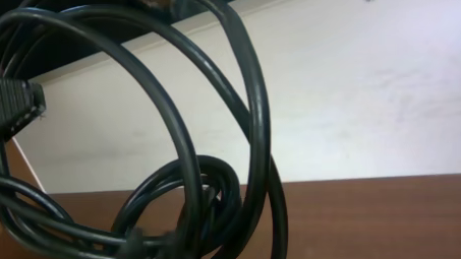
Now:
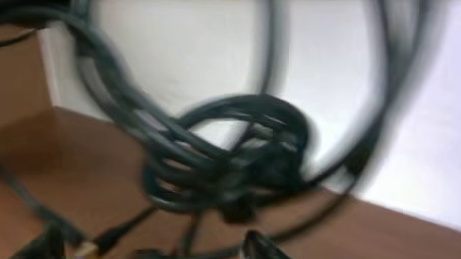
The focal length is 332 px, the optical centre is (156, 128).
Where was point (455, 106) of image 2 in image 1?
[389, 67]
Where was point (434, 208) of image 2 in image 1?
[418, 163]
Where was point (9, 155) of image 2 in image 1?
out of view
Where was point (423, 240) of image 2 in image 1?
[423, 197]
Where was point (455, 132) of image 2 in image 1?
[401, 89]
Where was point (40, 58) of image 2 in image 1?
[12, 156]
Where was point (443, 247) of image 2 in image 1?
[442, 197]
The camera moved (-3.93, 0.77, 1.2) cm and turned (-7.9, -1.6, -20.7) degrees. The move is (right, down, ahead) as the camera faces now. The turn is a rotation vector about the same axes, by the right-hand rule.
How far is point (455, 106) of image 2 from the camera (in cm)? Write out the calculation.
Same point in image 1: (389, 67)
Lens distortion: small
With the camera's turn undone = (389, 67) rotated by (7.9, 1.6, 20.7) degrees = (422, 110)
Parallax in x = 422 - 455 = -33 px
Pixels from centre = 422 - 156 = 266 px
Depth = (focal length * move right - pixels from centre * move ahead) / parallax = (332 * (-3.93) - 266 * 1.2) / (-33) = (-1304.76 - 319.2) / (-33) = -1623.96 / (-33) = 49.2 cm
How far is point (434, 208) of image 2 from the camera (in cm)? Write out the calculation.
Same point in image 1: (418, 163)
Lens distortion: small
With the camera's turn undone = (418, 163) rotated by (7.9, 1.6, 20.7) degrees = (405, 210)
Parallax in x = 405 - 434 = -29 px
Pixels from centre = 405 - 156 = 249 px
Depth = (focal length * move right - pixels from centre * move ahead) / parallax = (332 * (-3.93) - 249 * 1.2) / (-29) = (-1304.76 - 298.8) / (-29) = -1603.56 / (-29) = 55.3 cm
